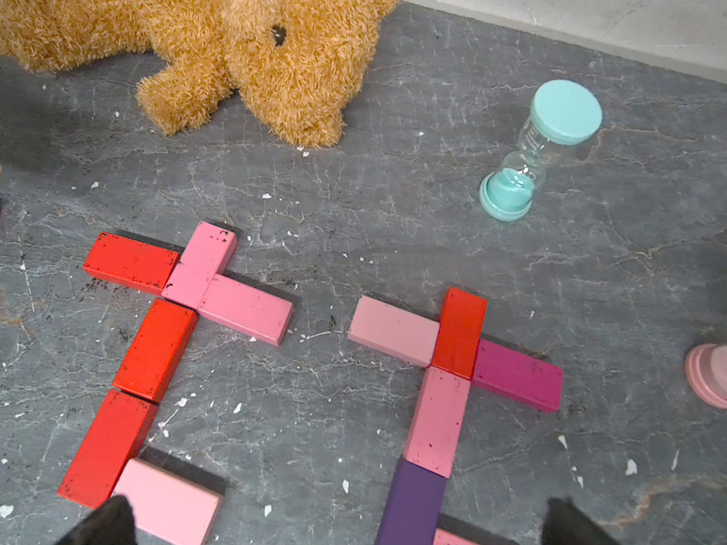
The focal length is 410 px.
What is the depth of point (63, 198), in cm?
32.5
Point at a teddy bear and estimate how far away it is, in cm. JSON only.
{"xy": [262, 9], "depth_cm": 28.3}
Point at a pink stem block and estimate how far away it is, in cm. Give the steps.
Position in the image: (237, 305)
Edge pixels: (205, 293), (286, 325)
Size in pixels = sqrt((286 - 205)**2 + (325 - 293)**2) = 87 px
Actual size ~ 6.1 cm
Distance from the camera = focal length * actual size / size in pixels = 410 * 6.1 / 87 = 28.7 cm
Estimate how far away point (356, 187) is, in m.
0.35
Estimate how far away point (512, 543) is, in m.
0.26
